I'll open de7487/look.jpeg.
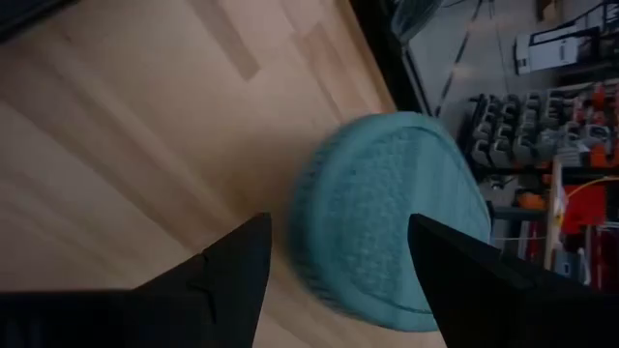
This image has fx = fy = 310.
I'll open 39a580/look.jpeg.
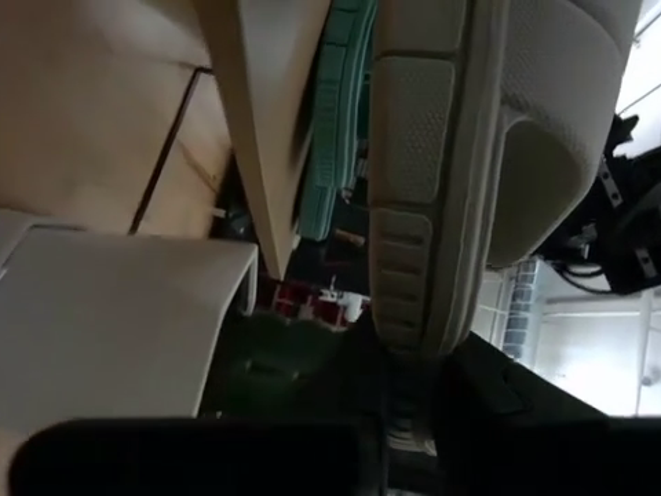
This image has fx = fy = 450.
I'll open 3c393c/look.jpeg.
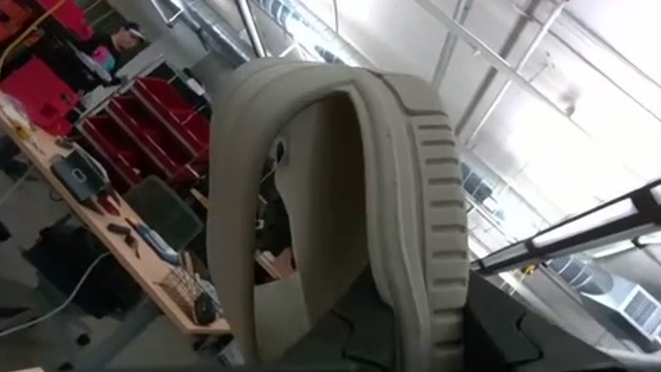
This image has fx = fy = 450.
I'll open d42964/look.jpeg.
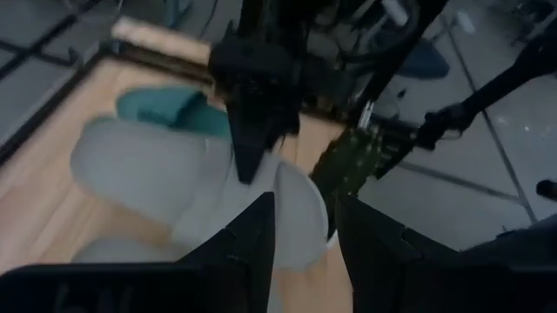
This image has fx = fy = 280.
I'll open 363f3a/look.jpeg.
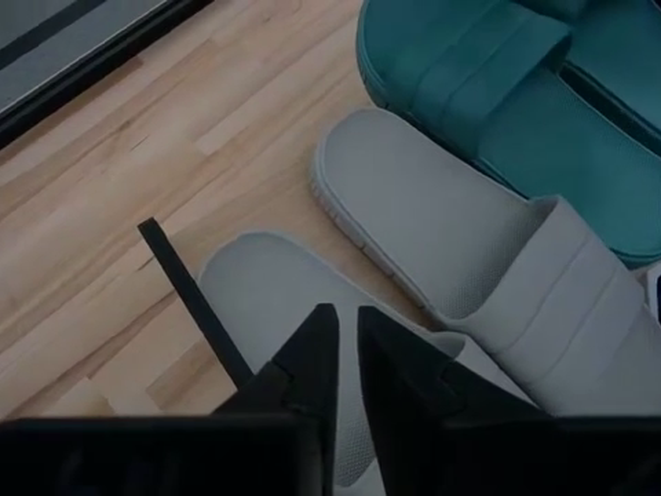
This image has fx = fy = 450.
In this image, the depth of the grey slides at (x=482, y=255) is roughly 280 mm.
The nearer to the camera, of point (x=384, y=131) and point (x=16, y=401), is point (x=384, y=131).
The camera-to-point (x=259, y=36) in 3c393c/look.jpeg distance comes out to 5073 mm.
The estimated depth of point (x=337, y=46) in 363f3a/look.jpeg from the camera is 527 mm.
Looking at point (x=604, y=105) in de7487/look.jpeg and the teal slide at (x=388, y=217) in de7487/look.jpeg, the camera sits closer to the teal slide at (x=388, y=217) in de7487/look.jpeg.
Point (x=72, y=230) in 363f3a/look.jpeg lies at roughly 429 mm from the camera.
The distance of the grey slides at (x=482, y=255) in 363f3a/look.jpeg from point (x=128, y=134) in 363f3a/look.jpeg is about 384 mm.
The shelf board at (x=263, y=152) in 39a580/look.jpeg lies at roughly 202 mm from the camera.
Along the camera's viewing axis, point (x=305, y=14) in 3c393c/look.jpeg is 4604 mm out.
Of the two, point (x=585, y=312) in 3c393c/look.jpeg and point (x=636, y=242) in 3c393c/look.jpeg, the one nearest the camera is point (x=636, y=242) in 3c393c/look.jpeg.
